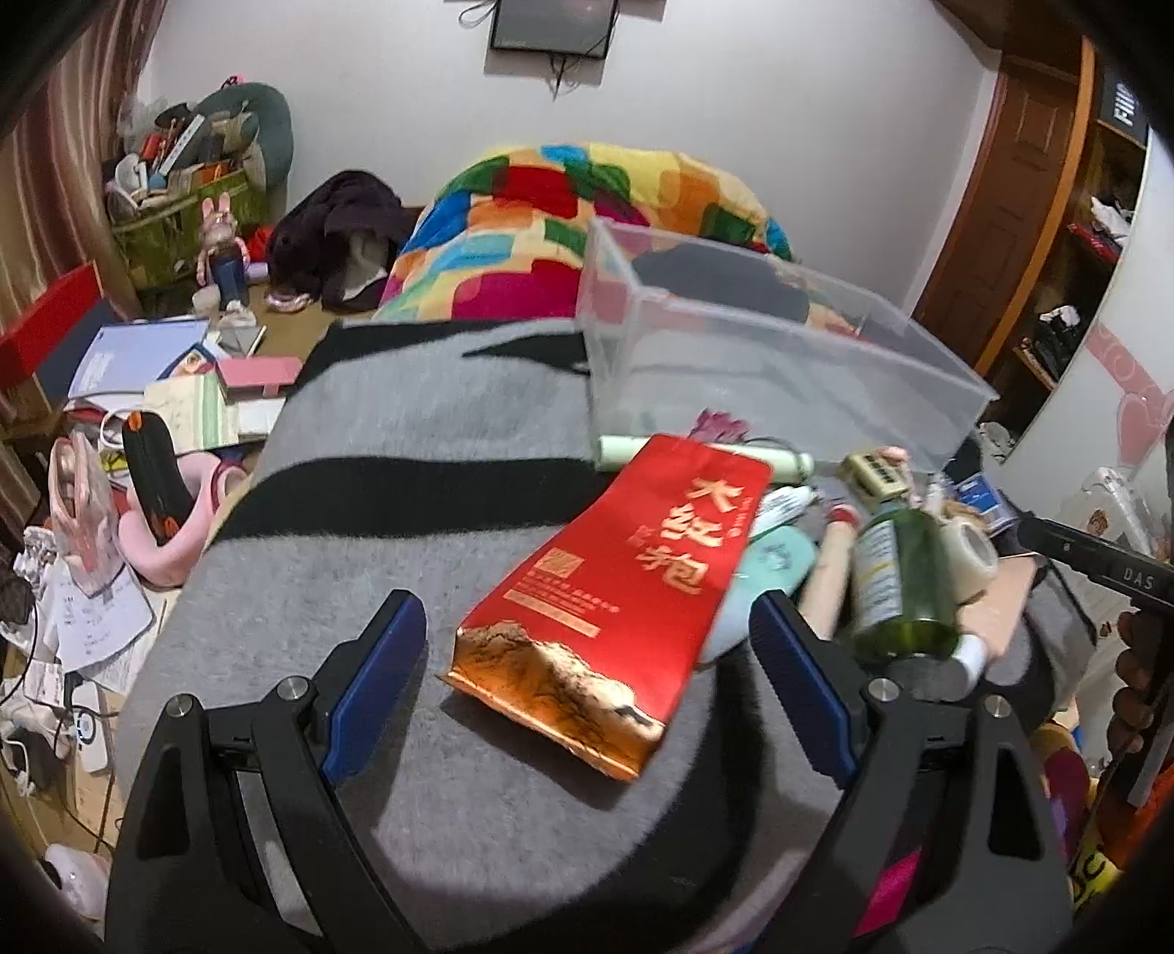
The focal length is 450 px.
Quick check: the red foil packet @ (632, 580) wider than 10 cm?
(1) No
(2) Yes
1

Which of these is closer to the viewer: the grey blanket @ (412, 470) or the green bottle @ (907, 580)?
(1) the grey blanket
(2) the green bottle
2

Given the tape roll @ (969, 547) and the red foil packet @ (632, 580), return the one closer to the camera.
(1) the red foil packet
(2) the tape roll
1

